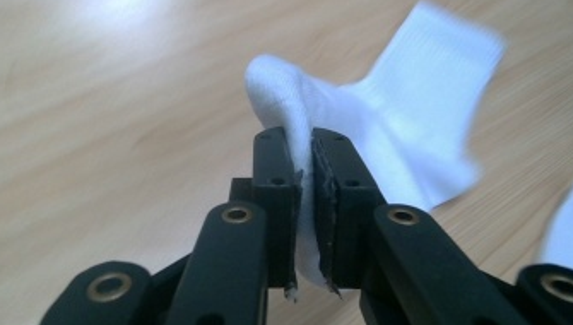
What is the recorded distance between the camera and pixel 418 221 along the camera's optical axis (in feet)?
0.253

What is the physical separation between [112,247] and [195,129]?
0.077 meters

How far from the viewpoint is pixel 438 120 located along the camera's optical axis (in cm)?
23.9

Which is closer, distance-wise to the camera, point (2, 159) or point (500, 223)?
point (2, 159)

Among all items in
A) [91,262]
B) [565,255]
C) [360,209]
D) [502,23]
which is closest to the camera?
[360,209]

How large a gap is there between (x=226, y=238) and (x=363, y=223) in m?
0.033

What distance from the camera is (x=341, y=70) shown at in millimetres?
248

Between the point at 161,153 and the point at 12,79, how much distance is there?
99 millimetres

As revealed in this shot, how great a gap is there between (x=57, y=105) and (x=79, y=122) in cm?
1.8

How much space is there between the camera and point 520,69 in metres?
0.275

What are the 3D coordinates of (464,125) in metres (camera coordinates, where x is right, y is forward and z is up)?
(0.113, 0.241, 0.023)

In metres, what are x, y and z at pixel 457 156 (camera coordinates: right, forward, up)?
(0.103, 0.228, 0.004)

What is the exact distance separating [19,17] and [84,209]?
14.2cm

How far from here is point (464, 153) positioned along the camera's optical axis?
0.230 meters

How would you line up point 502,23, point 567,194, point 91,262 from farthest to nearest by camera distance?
point 502,23, point 567,194, point 91,262

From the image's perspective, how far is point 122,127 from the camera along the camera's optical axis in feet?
0.669

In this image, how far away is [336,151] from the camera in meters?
0.102

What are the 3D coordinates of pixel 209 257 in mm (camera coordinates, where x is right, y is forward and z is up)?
(-14, 65, -17)

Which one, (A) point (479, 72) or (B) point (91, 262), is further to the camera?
(A) point (479, 72)

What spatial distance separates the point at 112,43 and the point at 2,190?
0.108 meters

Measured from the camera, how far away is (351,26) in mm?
270

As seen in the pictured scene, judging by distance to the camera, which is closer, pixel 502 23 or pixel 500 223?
pixel 500 223

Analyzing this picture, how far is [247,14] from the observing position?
260 millimetres
